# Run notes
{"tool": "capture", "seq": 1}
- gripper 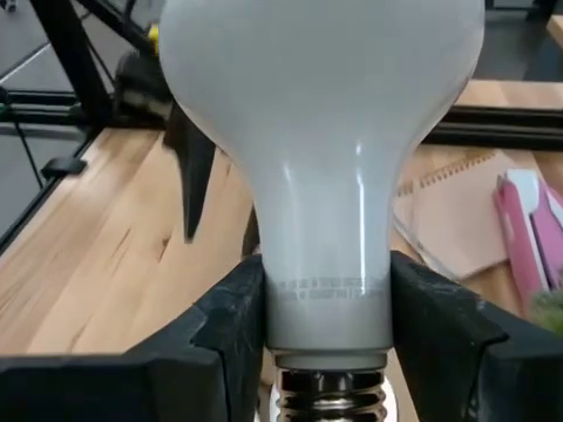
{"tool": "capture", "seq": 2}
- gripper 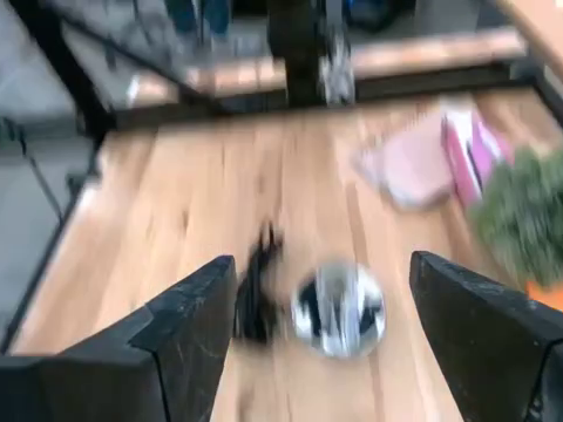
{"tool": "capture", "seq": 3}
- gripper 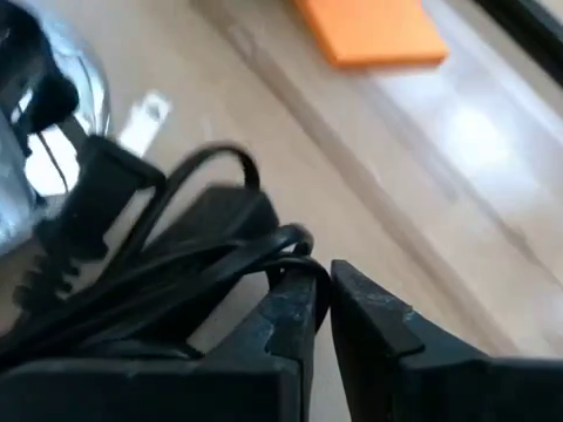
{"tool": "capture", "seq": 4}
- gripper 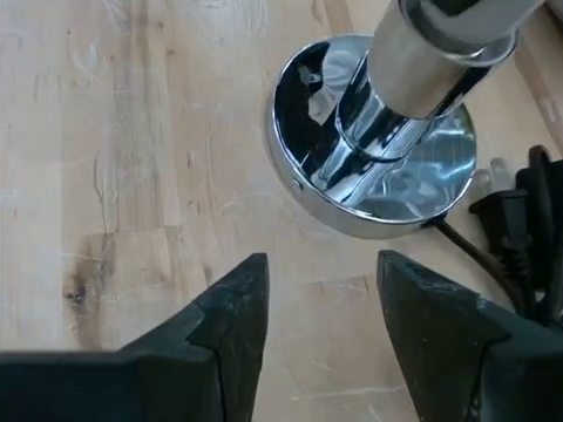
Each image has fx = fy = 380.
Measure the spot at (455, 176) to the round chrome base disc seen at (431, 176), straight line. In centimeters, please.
1.2 cm.
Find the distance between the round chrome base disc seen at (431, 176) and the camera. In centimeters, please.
16.5 cm.
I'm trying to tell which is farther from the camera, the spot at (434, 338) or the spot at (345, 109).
The spot at (345, 109).
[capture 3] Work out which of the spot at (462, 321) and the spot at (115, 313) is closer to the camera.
The spot at (115, 313).
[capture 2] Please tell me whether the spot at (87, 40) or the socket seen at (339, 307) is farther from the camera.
The spot at (87, 40).
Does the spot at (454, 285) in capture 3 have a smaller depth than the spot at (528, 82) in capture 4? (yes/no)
Yes.
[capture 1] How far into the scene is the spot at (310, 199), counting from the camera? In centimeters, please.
9.0 cm.
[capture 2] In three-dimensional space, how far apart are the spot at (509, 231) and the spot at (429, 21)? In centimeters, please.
249.5 cm.
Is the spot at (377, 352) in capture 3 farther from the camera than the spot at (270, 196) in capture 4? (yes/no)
No.
